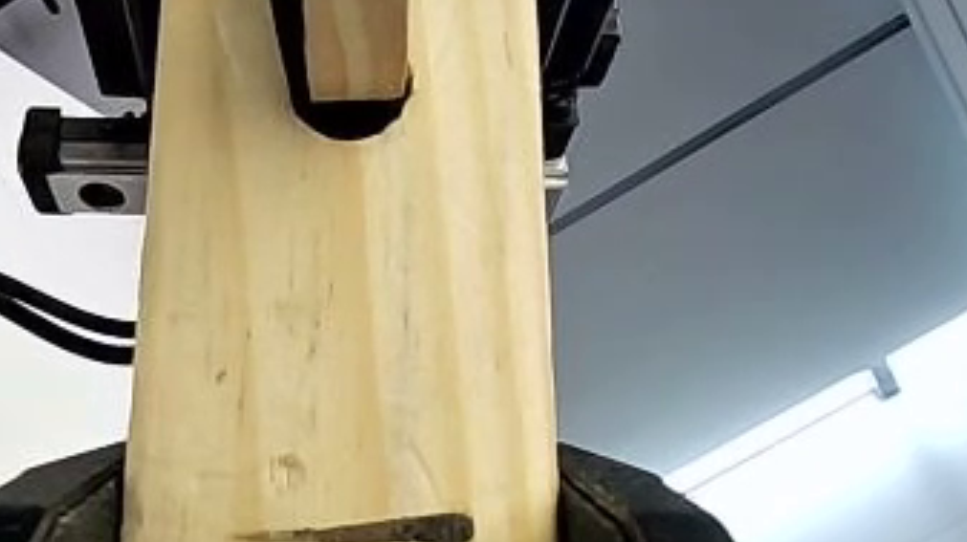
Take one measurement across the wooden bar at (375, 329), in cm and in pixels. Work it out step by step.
Physical span ≈ 4.0 cm
Edge pixels: (142, 329), (546, 329)
Span in pixels = 546 − 142 = 404 px
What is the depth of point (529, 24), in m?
0.09
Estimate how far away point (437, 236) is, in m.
0.09
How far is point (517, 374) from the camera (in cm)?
8.4
